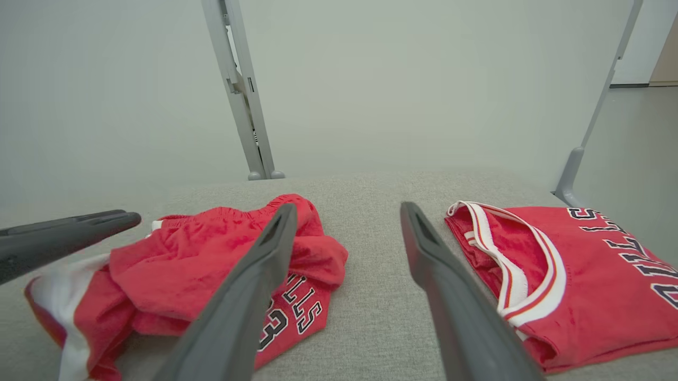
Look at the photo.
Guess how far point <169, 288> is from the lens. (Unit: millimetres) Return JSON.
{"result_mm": 161}

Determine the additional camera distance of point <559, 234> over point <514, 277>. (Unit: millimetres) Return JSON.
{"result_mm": 41}

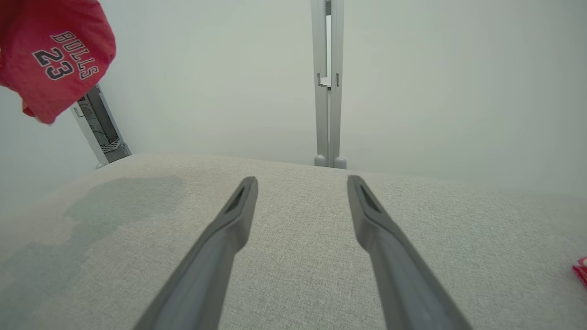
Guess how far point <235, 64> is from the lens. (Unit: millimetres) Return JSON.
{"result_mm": 715}

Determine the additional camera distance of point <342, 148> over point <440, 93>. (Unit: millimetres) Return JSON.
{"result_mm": 170}

